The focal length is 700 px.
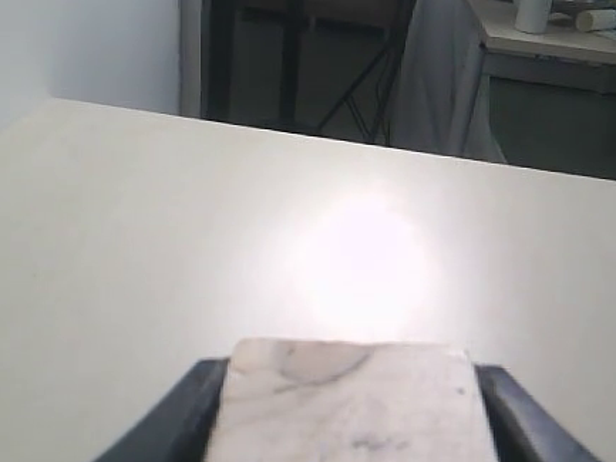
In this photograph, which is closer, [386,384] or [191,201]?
[386,384]

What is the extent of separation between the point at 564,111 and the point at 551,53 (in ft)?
5.926

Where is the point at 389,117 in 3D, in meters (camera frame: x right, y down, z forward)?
(0.300, -0.420, 2.567)

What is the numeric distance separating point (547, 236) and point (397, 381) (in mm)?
622

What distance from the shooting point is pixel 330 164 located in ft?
2.545

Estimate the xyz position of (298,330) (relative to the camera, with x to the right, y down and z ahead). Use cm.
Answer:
(-0.7, 7.3, 51.1)

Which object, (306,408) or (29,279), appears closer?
(306,408)

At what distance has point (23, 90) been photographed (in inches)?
30.81

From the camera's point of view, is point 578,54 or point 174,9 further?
point 578,54

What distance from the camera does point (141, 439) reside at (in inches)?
3.46

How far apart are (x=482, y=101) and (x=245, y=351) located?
6.976 feet

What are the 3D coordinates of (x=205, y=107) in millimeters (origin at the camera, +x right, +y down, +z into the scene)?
(-227, -276, 1576)

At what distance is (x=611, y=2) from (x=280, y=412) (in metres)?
1.824

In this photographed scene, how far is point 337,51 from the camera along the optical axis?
345.7 centimetres

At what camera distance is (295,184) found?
0.719m

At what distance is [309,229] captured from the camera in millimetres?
641

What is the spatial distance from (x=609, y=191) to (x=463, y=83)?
41.07 inches

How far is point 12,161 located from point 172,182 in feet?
0.498

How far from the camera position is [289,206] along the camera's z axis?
0.675 meters

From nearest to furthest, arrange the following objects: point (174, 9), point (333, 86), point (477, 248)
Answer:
point (477, 248), point (174, 9), point (333, 86)

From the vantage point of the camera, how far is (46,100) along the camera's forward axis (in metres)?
0.841

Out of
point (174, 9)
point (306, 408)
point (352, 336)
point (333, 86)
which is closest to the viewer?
point (306, 408)

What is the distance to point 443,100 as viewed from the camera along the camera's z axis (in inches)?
88.48
